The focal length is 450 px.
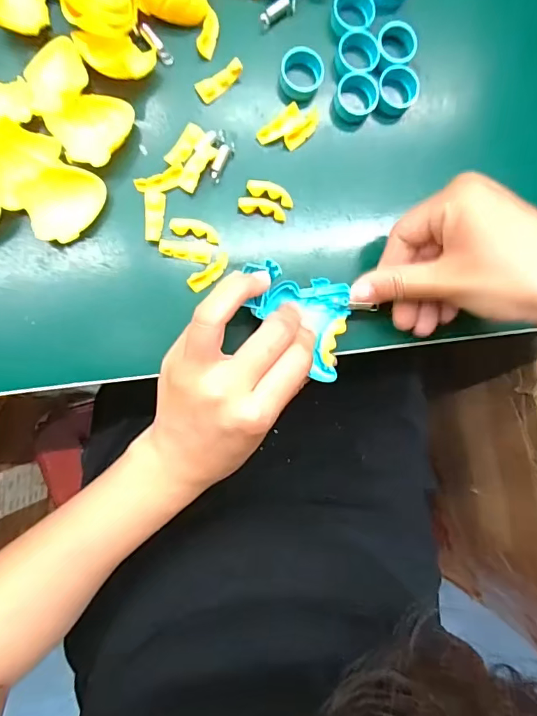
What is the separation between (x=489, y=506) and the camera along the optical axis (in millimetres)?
540

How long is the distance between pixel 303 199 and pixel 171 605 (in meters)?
0.296

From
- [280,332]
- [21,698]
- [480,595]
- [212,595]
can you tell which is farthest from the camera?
[480,595]

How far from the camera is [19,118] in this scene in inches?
9.84

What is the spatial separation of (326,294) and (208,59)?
0.159 m

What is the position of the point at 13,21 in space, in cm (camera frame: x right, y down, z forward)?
(-13.9, -18.4, 24.5)

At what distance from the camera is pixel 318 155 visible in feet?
0.932

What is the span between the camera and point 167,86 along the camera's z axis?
0.272 metres

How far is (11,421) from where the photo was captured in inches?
23.39

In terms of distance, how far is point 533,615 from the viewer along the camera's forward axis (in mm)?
521

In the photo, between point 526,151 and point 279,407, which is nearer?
point 279,407

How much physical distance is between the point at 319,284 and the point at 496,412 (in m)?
0.317

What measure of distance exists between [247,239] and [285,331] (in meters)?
0.077

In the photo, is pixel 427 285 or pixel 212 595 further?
pixel 212 595

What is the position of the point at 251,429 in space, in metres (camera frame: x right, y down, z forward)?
(-0.009, 0.037, 0.231)

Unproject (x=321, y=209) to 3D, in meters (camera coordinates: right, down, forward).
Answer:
(0.034, -0.095, 0.287)

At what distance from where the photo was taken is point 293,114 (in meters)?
0.274

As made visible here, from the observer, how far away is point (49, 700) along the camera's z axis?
41.4 centimetres

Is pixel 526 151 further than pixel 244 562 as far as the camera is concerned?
Yes

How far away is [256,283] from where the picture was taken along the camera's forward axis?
237mm

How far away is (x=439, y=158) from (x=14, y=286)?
43.7cm

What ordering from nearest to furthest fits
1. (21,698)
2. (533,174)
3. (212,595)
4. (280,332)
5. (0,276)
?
(280,332)
(0,276)
(212,595)
(21,698)
(533,174)

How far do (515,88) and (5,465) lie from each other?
0.726 m
